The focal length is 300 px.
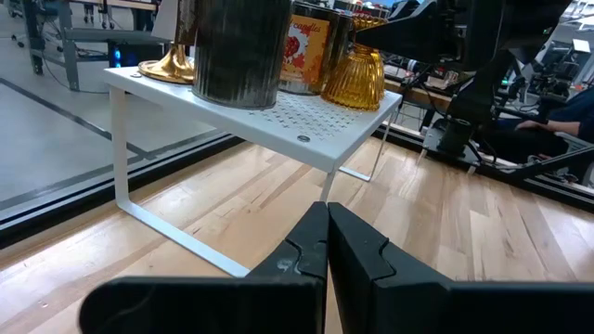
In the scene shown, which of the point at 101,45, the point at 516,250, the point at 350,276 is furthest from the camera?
the point at 101,45

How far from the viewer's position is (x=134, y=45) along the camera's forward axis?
3035 mm

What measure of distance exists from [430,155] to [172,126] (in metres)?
2.444

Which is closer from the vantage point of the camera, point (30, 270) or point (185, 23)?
point (185, 23)

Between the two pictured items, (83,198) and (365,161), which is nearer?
(83,198)

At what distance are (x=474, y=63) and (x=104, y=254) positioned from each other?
1.255ft

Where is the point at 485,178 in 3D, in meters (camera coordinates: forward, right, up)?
(0.667, 0.417, -0.020)

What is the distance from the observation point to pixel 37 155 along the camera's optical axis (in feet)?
6.188

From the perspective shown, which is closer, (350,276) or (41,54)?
(350,276)

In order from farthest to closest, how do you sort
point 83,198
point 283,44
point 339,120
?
point 83,198 → point 339,120 → point 283,44

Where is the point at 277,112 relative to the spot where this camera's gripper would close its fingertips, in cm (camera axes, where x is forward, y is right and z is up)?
(15.6, -2.9, 6.9)

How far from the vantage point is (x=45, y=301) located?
0.765 feet

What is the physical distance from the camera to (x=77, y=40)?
8.987 ft

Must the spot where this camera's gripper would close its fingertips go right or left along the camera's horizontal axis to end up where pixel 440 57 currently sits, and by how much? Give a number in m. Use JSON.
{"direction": "right", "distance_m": 0.130}

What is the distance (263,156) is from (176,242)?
0.257 metres

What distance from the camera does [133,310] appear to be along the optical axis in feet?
0.117

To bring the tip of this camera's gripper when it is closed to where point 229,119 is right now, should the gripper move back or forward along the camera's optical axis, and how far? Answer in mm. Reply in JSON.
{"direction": "forward", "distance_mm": 122}

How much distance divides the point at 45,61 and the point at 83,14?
2.084 feet

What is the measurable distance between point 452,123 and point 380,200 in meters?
0.335

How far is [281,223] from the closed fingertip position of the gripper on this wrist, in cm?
27.8

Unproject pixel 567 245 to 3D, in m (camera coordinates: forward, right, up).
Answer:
(0.476, 0.430, -0.121)

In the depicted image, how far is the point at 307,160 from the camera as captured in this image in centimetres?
21.2

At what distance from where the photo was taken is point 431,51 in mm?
298

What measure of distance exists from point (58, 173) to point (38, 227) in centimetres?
188.5

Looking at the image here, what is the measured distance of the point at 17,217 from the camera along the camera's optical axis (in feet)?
0.948

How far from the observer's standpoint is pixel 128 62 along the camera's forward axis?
305.2 centimetres

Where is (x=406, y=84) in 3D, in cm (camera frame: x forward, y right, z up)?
(171.2, 61.6, 48.5)
